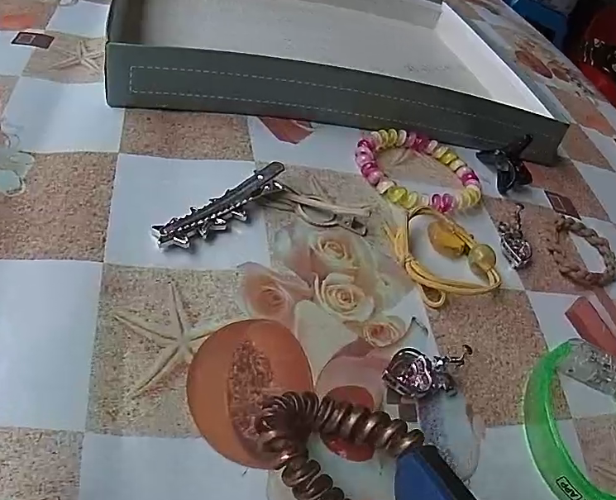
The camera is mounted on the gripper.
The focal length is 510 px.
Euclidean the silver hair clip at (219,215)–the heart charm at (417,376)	9.8 cm
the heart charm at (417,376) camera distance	17.5 cm
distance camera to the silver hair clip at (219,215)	20.1 cm
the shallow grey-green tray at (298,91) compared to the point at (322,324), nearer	The point at (322,324)
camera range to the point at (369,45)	37.0 cm
